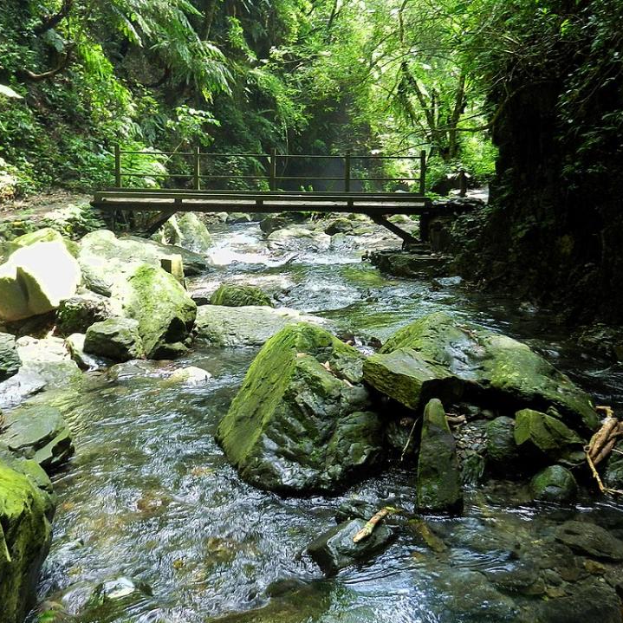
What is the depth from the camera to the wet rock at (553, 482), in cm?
336.3
